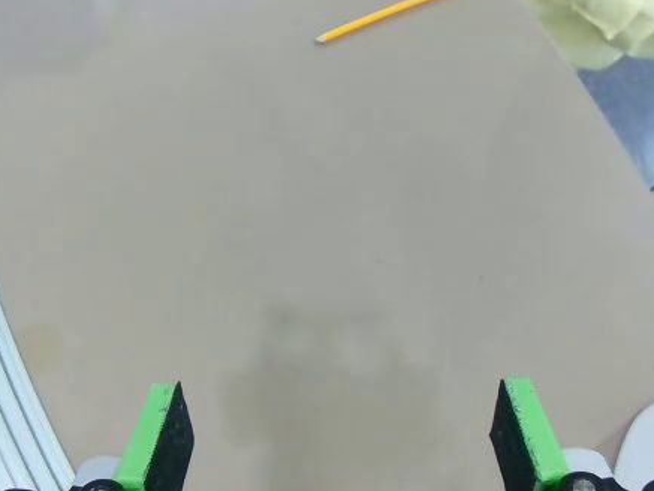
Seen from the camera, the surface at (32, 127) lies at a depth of 46.7cm.
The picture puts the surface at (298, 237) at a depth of 45.5cm.
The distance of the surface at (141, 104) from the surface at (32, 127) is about 11.5cm.
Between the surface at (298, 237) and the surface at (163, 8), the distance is 27.4cm.
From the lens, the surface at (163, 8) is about 49.7cm away.
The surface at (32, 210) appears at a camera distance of 45.1cm.
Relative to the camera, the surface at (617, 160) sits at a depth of 48.1cm.
